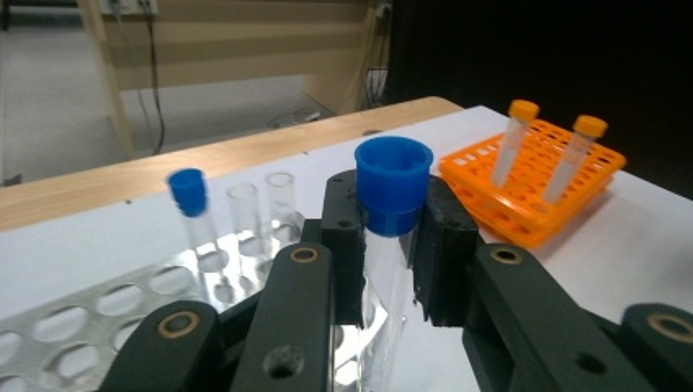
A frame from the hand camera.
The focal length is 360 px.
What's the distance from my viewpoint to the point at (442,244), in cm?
7.9 centimetres
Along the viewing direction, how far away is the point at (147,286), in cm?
25.7 centimetres
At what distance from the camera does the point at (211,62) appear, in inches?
58.0 inches
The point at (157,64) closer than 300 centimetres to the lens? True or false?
true
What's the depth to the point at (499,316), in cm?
6.2 centimetres
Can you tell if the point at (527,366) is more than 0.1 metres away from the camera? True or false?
false
